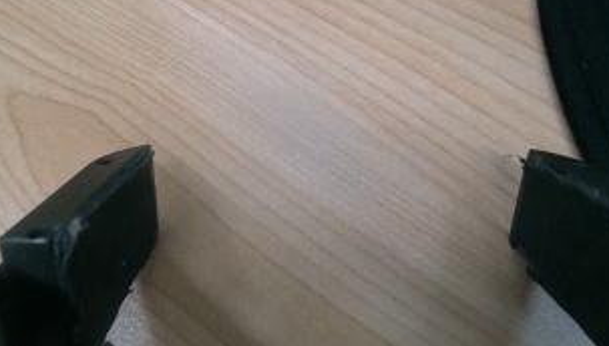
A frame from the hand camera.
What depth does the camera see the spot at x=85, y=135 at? The camera sees the spot at x=85, y=135 at a depth of 4.5 in.
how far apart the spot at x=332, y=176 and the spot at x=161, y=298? The real-world distance between the spot at x=332, y=176 and the spot at x=161, y=298 is approximately 2.0 in.
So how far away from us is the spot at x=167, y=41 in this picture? By my estimate, the spot at x=167, y=41 is 5.1 in from the camera.
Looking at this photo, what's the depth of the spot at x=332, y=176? The camera sees the spot at x=332, y=176 at a depth of 4.4 in.
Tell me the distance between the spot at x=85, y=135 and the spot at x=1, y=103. The straight-line distance between the spot at x=85, y=135 and the spot at x=1, y=103 is 1.1 in.
